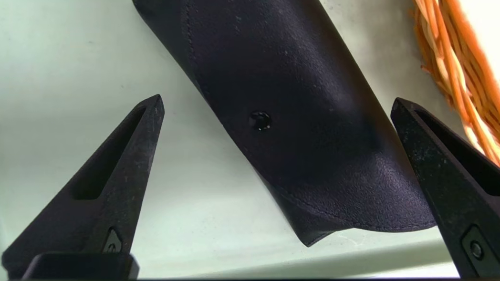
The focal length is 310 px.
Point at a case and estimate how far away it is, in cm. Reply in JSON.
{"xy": [281, 98], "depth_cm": 13.4}
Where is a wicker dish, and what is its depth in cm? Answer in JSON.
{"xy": [449, 60], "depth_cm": 11.5}
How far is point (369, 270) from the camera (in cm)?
18.1
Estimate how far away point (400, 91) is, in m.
0.170
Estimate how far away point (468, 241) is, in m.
0.078
